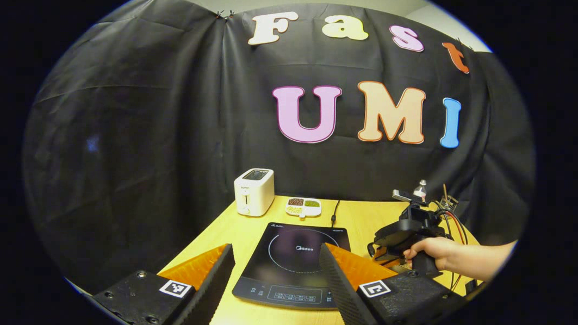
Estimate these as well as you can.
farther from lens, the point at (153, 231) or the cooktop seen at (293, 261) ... The point at (153, 231).
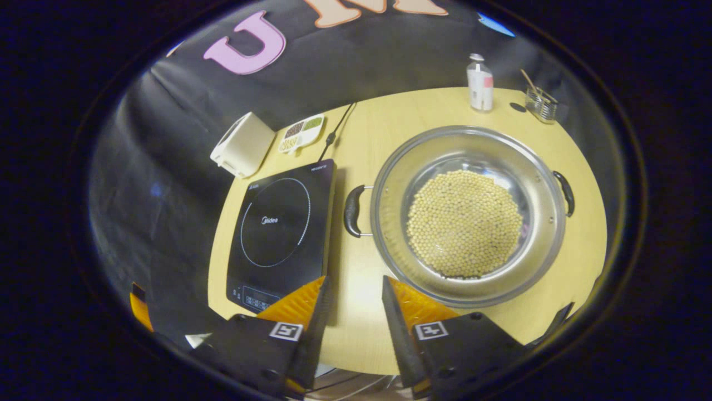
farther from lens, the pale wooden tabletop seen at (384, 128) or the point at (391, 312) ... The pale wooden tabletop seen at (384, 128).
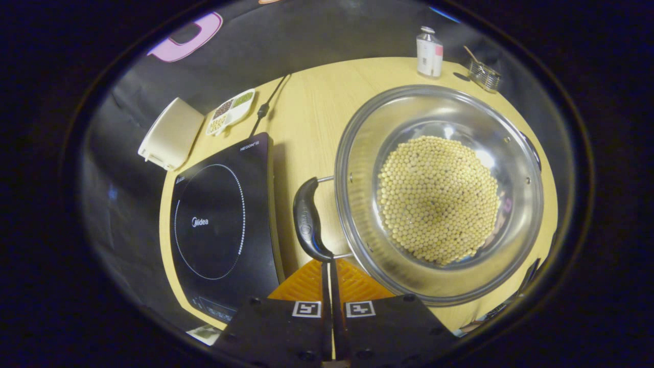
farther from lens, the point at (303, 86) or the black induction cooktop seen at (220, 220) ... The point at (303, 86).
